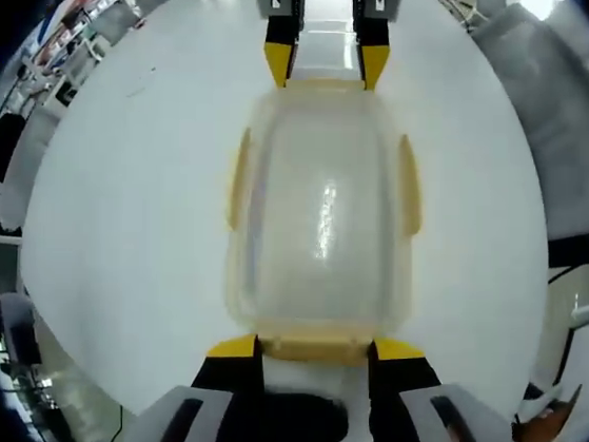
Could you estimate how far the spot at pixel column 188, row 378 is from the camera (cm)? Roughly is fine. Approximately 14 cm
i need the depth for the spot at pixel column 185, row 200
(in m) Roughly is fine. Approximately 0.18 m
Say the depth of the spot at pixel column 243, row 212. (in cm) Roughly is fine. Approximately 17 cm
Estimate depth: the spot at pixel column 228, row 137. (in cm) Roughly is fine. Approximately 19 cm
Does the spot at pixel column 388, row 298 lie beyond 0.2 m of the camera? No
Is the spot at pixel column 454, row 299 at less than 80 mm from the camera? No
